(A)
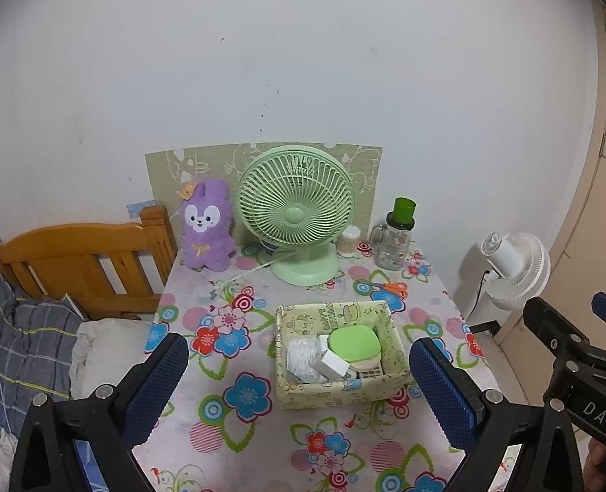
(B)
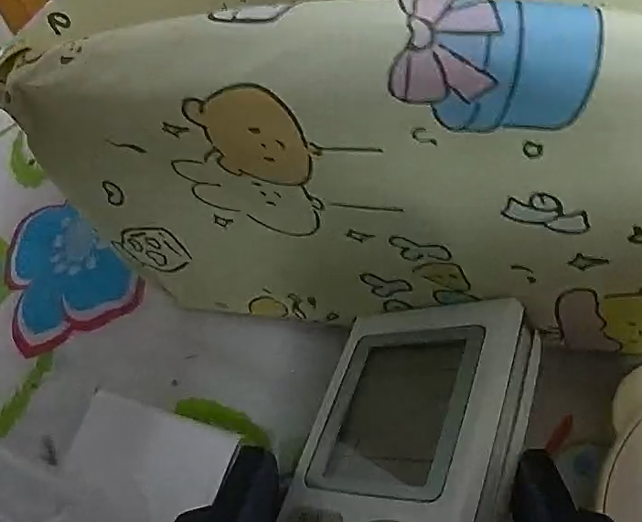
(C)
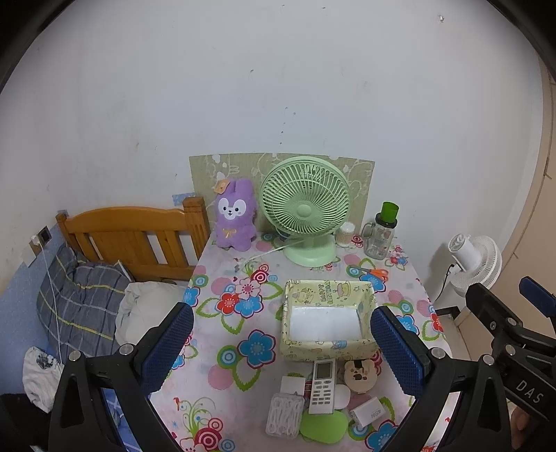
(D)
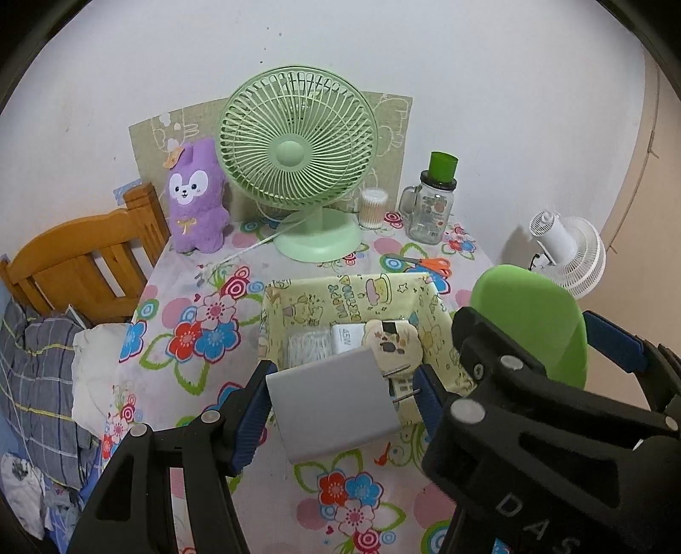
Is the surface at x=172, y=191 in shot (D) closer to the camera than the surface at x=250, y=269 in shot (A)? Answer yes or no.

yes

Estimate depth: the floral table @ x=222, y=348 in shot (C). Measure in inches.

16.5 inches

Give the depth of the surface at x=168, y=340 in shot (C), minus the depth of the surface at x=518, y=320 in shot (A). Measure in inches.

-39.9 inches

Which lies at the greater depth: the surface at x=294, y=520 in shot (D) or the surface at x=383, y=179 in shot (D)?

the surface at x=383, y=179 in shot (D)

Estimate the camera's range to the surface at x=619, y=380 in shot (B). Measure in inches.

5.1 inches

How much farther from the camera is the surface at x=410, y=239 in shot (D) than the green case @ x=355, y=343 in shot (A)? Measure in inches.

3.4 inches

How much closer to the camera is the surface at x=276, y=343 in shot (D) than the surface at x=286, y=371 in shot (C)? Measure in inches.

4.3 inches

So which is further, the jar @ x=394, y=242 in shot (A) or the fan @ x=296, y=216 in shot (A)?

the jar

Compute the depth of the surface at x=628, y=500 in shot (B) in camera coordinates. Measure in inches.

4.1 inches

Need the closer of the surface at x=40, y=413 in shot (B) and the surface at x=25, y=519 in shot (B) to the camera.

the surface at x=25, y=519 in shot (B)

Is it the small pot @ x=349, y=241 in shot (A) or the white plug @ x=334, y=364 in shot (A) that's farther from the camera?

the small pot

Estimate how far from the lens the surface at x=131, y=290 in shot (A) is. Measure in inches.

29.5 inches

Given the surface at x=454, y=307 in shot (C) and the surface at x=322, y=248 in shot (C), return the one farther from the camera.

the surface at x=454, y=307 in shot (C)

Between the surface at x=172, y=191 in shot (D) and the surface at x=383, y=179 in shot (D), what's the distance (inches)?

17.7 inches

